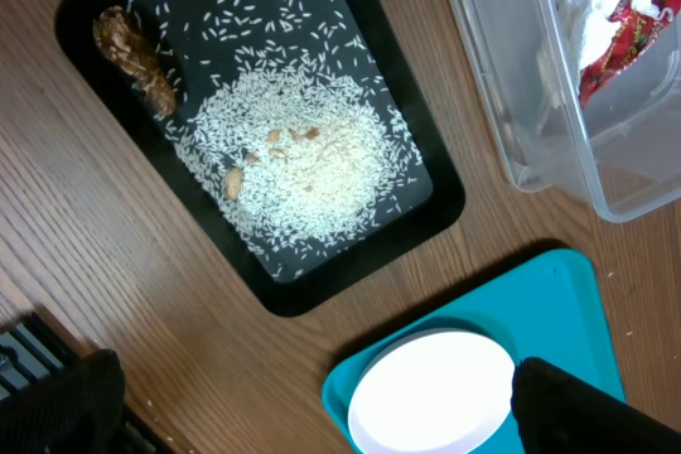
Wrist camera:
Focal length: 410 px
Input: Would a 19 centimeters advance of the TCP along its approach vector fall short of the white bowl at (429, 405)?
Output: Yes
Input: The black tray at (289, 298) within 20 centimeters of the fingers' ends?
Output: No
Input: Left/right offset of the teal tray at (536, 309) with respect to the end effector?
Output: Right by 22.9 centimeters
Input: How far laterally do the gripper fingers have to travel to be aligned with the white bowl?
Output: Right by 12.0 centimeters
